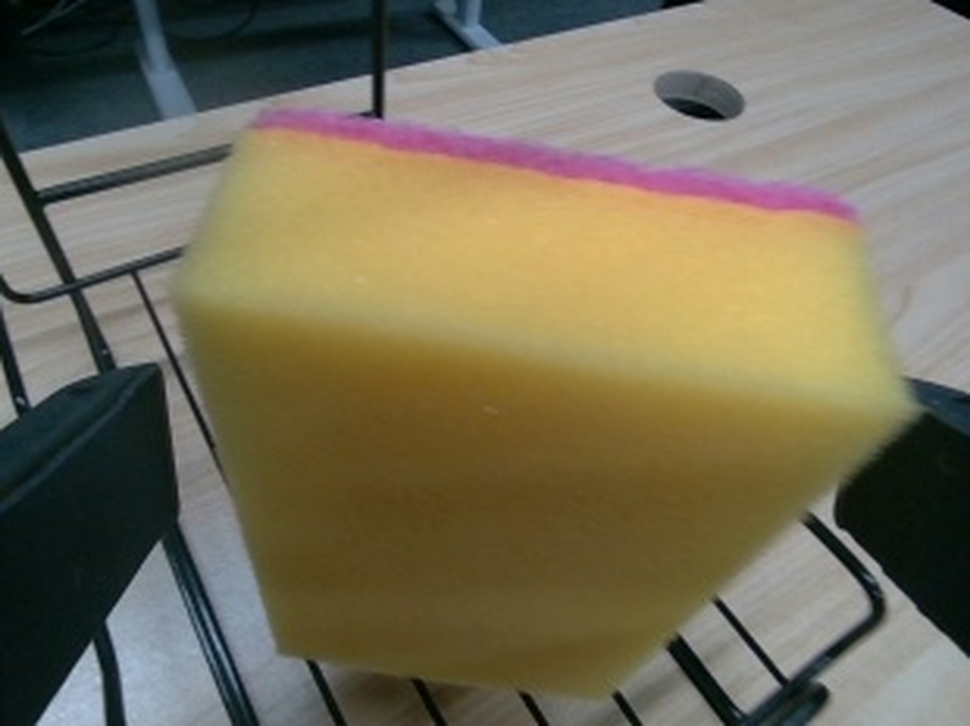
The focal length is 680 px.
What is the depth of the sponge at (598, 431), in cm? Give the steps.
Physical span ≈ 5.9 cm
Edges: (191, 365), (849, 473)
Span in pixels = √((849 - 191)² + (473 - 365)²) = 667 px
Depth = focal length × physical span / span in pixels = 680 × 5.9 / 667 = 6.0 cm
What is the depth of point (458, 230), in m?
0.07
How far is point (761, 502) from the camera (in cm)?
6.9
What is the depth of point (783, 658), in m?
0.18
